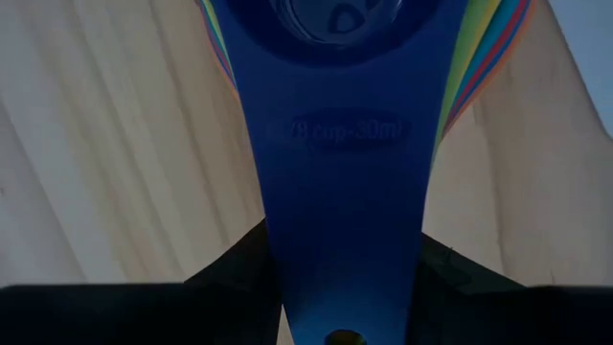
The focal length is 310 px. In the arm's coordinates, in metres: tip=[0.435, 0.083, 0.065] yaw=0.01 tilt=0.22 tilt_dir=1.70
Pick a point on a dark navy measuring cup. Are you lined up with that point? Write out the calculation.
Dark navy measuring cup: pixel (344, 182)
Where the gripper would land: (337, 229)
Gap right in the image ≈ -0.002 m
Gap up in the image ≈ 0.024 m
Image right, in the arm's axes = (cos(yaw), sin(yaw)) = (cos(0.01), sin(0.01)) = (1.000, 0.010)
Image up, in the arm's axes = (-sin(yaw), cos(yaw)) = (-0.010, 1.000)
Move = gap right × image right + gap up × image up = -0.002 × (1.000, 0.010) + 0.024 × (-0.010, 1.000) = (-0.002, 0.024) m
New position = tip + move = (0.435, 0.083) + (-0.002, 0.024) = (0.433, 0.107) m
Length of the move = √((-0.002)² + 0.024²) = 0.024 m
Lined up (within 0.02 m)? 0.024 ≥ 0.02, so no
